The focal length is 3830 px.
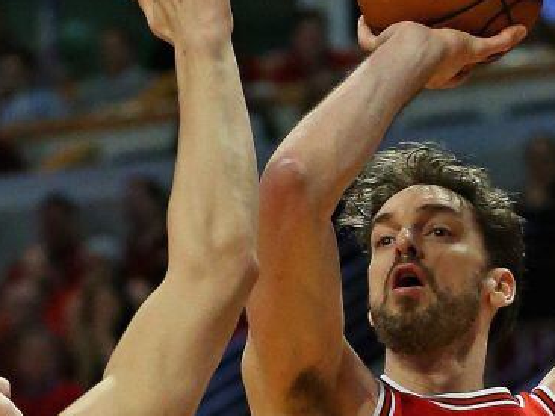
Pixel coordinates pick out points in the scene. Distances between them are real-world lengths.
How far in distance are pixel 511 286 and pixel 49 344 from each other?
1120 centimetres

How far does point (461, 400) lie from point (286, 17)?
22.5m

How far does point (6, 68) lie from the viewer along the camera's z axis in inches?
1035

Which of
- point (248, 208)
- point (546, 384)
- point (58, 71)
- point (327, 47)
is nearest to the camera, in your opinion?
point (248, 208)

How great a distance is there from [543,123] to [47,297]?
303 centimetres

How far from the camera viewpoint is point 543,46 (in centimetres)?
2311

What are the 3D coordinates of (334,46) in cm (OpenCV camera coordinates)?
(42, -118, 2804)

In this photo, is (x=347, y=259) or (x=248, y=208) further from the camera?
(x=347, y=259)

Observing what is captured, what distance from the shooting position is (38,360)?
1899 centimetres

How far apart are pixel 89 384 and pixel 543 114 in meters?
4.30

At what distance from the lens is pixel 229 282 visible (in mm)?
5733

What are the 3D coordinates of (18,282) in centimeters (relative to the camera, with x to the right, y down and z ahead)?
(-144, 41, 2130)

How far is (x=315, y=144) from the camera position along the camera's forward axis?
6708 millimetres

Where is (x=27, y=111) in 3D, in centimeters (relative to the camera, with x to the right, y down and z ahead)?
(-172, -67, 2639)

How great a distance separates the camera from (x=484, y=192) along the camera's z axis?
793 centimetres

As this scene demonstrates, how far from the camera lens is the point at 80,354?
1913 centimetres

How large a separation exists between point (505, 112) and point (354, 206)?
48.1ft

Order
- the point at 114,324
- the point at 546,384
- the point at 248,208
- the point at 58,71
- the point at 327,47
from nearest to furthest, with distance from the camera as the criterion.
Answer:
the point at 248,208
the point at 546,384
the point at 114,324
the point at 327,47
the point at 58,71

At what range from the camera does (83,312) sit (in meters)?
19.4

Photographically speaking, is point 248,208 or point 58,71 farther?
point 58,71

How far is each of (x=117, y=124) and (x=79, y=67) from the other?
6.54 m

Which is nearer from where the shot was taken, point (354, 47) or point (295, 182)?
point (295, 182)

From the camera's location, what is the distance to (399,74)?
22.9 feet
